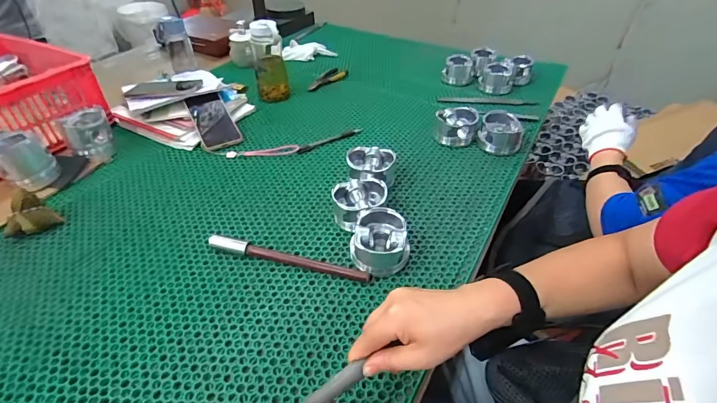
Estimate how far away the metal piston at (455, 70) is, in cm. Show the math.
Edges: (457, 53), (457, 86)
Real span: about 9.0 cm
Span in the image = 86 - 53 = 33 px
Focal length: about 370 px
Depth = focal length * real span / span in the image = 370 * 9.0 / 33 = 100.9 cm
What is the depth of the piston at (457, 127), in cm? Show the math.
Edges: (435, 126), (478, 126)
Real span: about 8.8 cm
Span in the image = 478 - 435 = 43 px
Depth = focal length * real span / span in the image = 370 * 8.8 / 43 = 75.7 cm
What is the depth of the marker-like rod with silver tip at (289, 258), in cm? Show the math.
Edges: (207, 239), (371, 276)
Real span: about 24.5 cm
Span in the image = sqrt((371 - 207)^2 + (276 - 239)^2) = 168 px
Depth = focal length * real span / span in the image = 370 * 24.5 / 168 = 54.0 cm
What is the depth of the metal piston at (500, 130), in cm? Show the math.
Edges: (477, 133), (524, 133)
Real span: about 9.4 cm
Span in the image = 524 - 477 = 47 px
Depth = focal length * real span / span in the image = 370 * 9.4 / 47 = 74.0 cm
